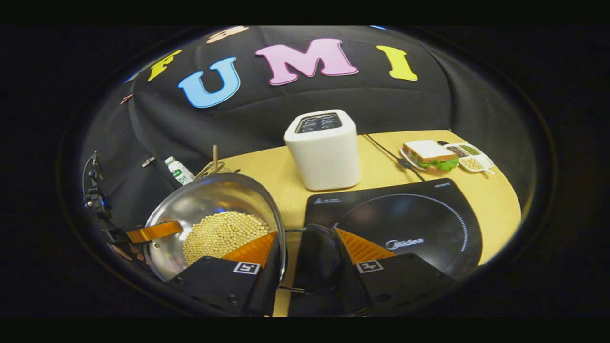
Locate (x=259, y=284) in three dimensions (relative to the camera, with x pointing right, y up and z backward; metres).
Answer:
(-0.025, -0.062, -0.054)

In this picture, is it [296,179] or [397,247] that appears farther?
[296,179]

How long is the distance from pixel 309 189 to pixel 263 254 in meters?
0.23

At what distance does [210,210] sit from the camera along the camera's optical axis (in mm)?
212

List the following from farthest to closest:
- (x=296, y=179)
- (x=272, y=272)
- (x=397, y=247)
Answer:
(x=296, y=179)
(x=397, y=247)
(x=272, y=272)

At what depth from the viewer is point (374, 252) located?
84 millimetres

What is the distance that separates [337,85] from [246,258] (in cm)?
60.1

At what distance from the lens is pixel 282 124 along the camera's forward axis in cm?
56.4

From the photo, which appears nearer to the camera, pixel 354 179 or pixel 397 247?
pixel 397 247

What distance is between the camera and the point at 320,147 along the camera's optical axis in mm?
219

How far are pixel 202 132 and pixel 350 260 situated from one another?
808 mm

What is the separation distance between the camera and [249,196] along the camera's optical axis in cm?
18.7

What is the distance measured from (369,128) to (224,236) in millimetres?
656

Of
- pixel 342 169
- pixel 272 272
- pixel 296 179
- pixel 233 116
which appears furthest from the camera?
pixel 233 116

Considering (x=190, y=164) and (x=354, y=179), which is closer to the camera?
(x=354, y=179)

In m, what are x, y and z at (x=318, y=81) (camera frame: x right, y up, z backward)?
(0.049, 0.430, -0.399)

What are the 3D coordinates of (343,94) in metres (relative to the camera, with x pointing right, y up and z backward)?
(0.148, 0.388, -0.435)

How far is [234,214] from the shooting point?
0.21 m

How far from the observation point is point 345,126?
19.7 centimetres

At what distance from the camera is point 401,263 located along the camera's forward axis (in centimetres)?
5.7

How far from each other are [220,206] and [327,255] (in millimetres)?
201

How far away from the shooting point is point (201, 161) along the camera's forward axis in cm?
68.6

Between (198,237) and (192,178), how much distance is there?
32.1 cm
